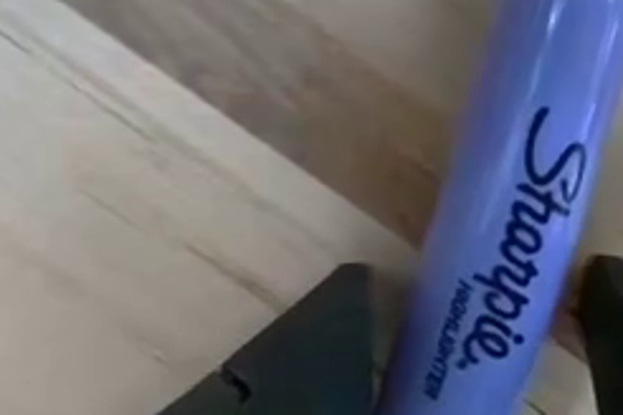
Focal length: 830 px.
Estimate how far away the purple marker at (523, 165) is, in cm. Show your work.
True size ~ 1.3 cm
Edges: (456, 144), (591, 186)
Size in the image = sqrt((591 - 456)**2 + (186 - 144)**2) = 141 px
Distance = focal length * true size / size in the image = 830 * 1.3 / 141 = 7.7 cm
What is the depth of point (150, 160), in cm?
7.7
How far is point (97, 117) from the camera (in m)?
0.076
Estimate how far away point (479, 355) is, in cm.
7.6
